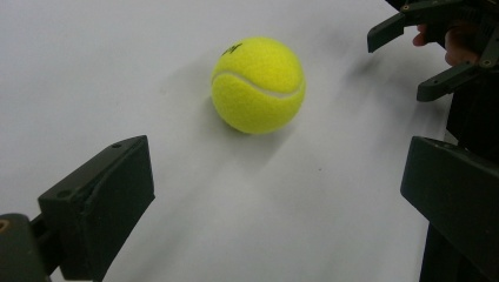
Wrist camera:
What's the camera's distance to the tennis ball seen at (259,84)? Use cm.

Around 15.2 centimeters.

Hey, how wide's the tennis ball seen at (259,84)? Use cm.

About 6.1 centimeters.

